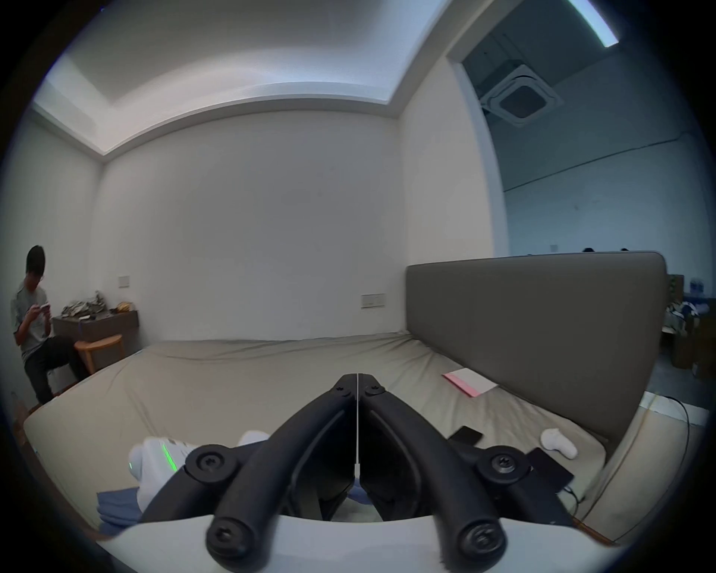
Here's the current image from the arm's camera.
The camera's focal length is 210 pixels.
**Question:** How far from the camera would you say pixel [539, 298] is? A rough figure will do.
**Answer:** ~20 in

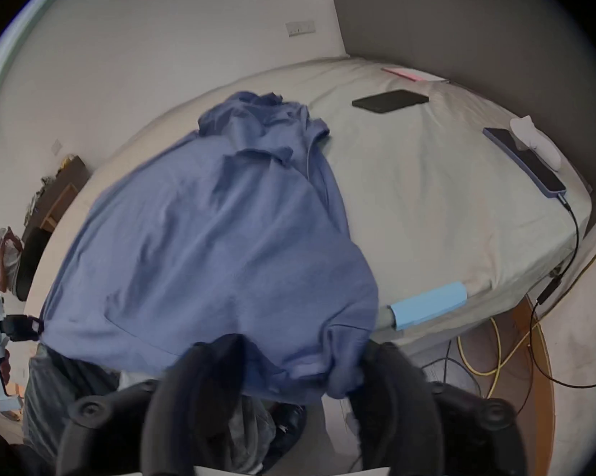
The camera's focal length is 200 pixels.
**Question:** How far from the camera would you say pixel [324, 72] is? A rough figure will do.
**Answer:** ~23 in

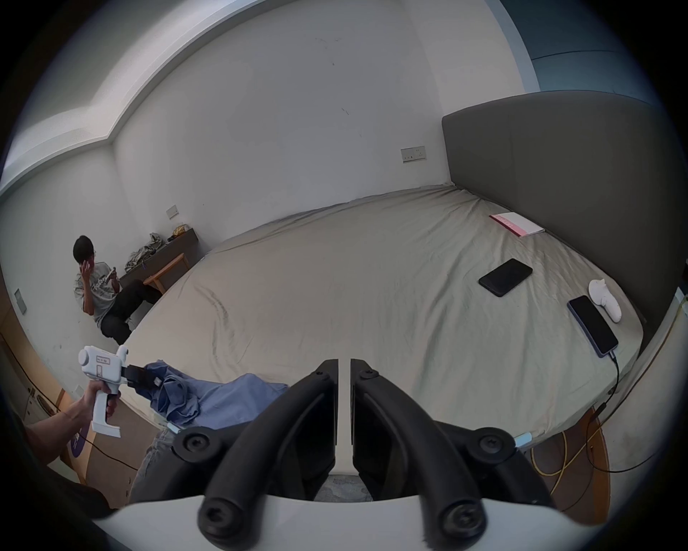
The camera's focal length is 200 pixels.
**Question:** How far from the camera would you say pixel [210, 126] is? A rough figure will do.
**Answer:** ~42 in

